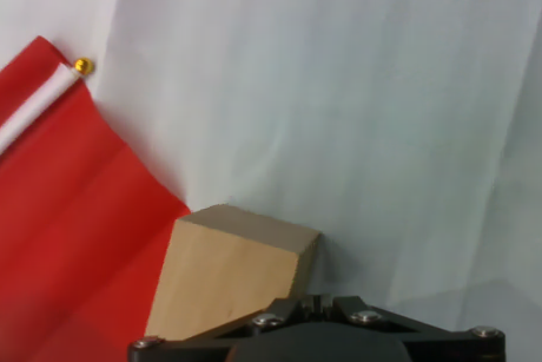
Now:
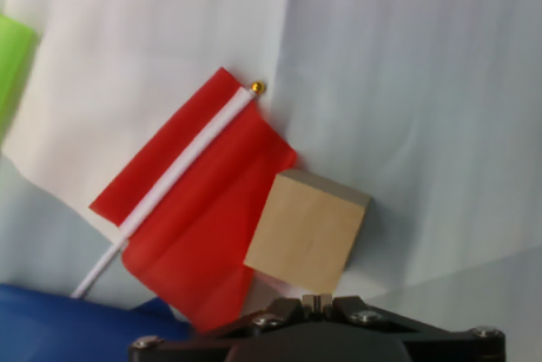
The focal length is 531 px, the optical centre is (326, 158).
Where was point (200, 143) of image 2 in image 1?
[9, 132]
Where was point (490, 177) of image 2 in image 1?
[368, 200]
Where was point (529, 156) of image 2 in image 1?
[418, 176]
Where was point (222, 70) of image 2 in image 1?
[40, 39]
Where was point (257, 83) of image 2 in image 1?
[82, 60]
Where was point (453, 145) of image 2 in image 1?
[324, 156]
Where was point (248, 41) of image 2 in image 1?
[77, 7]
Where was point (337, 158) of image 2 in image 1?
[180, 163]
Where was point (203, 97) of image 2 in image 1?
[13, 73]
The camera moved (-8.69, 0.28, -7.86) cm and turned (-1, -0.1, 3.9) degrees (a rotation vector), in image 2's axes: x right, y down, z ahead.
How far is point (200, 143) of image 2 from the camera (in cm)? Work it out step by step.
Same point in image 1: (9, 132)
Lens distortion: small
Without the rotation = (9, 132) rotated by (1, 0.1, -3.9) degrees = (9, 144)
Disparity in x = 9 - 200 = -191 px
Pixels from centre = 9 - 326 = -317 px
Depth = (focal length * move right - pixels from centre * move ahead) / disparity = (531 * (-8.69) - (-317) * (-7.86)) / (-191) = (-4614.39 - 2491.62) / (-191) = -7106.01 / (-191) = 37.2 cm
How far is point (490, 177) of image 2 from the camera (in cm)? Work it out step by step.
Same point in image 1: (368, 200)
Lens distortion: small
Without the rotation = (368, 200) rotated by (1, 0.1, -3.9) degrees = (371, 188)
Disparity in x = 371 - 490 = -119 px
Pixels from centre = 371 - 326 = 45 px
Depth = (focal length * move right - pixels from centre * move ahead) / disparity = (531 * (-8.69) - 45 * (-7.86)) / (-119) = (-4614.39 - (-353.7)) / (-119) = -4260.69 / (-119) = 35.8 cm
